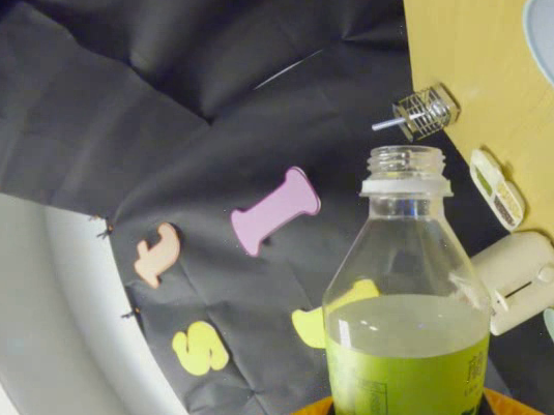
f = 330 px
[request] Is it the white toaster at (521,280) or the bottle at (406,361) that's closer to the camera?
[reply] the bottle
[request] Is it point (379,346) or point (178,78) that's closer to the camera?
[reply] point (379,346)
[request] Is it point (267,120) or point (353,272) that's closer to the camera?
[reply] point (353,272)
[request] Is it point (415,268) or point (375,136) that's closer to the camera?
[reply] point (415,268)
[request] From where this photo was taken, how far away is point (472,372)?
[reply] 0.079 meters
[request] Q: distance between the white toaster at (521,280) and the bottle at (406,361)?
[reply] 0.433 meters
